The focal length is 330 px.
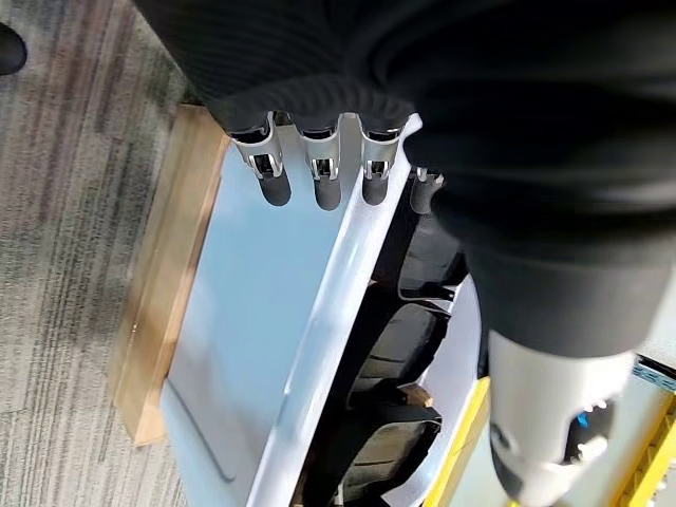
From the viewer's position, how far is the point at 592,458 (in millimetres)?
72

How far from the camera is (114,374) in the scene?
604 mm

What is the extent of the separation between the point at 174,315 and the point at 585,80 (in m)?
0.506

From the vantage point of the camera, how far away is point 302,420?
0.742ft

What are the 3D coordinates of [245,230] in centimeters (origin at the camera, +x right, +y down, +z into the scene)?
(-11.2, -4.7, 37.0)

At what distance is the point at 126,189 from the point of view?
0.562 meters

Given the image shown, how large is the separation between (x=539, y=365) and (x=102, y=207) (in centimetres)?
66.6

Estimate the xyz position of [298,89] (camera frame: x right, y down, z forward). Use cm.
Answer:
(-1.1, -4.3, 7.7)

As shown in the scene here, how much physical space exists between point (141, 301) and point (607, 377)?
628mm

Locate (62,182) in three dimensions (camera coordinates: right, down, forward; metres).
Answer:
(-0.434, -0.139, 0.509)

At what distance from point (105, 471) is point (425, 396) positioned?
2.275ft

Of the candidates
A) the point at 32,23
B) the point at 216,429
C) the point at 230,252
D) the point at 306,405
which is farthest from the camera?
the point at 32,23

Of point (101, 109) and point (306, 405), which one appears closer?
point (306, 405)

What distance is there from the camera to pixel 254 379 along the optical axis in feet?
0.992

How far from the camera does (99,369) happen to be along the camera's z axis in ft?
2.054

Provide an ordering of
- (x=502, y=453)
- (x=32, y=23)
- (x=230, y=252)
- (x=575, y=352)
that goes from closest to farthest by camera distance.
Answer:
1. (x=575, y=352)
2. (x=502, y=453)
3. (x=230, y=252)
4. (x=32, y=23)

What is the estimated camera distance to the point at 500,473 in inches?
3.26

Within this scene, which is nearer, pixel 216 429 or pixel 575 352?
pixel 575 352

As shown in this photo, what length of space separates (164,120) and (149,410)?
1.537ft

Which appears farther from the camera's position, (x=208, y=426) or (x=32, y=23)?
(x=32, y=23)

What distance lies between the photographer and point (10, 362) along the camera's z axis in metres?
0.539

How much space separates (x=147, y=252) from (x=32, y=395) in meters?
0.323

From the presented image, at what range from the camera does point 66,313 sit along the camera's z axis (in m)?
0.565
